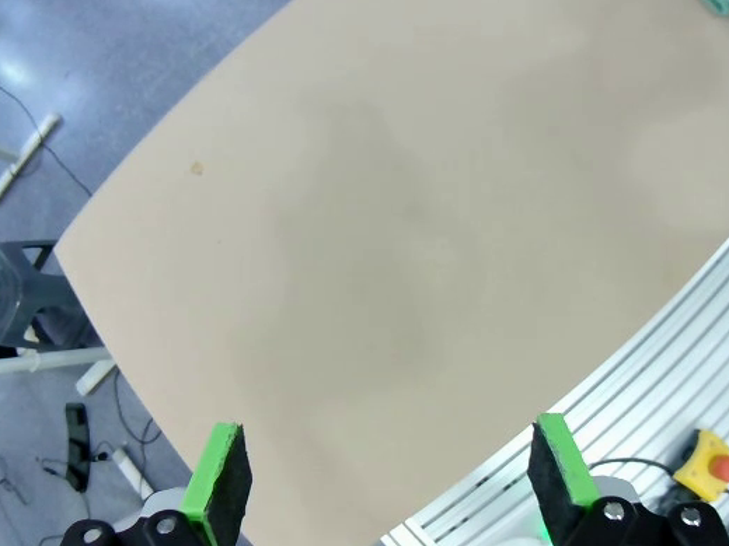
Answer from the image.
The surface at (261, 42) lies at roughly 622 millimeters from the camera.
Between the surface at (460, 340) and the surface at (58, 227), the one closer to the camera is the surface at (460, 340).
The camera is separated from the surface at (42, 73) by 1857 millimeters.
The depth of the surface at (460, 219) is 554 millimeters.
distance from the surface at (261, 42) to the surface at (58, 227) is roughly 1560 millimeters
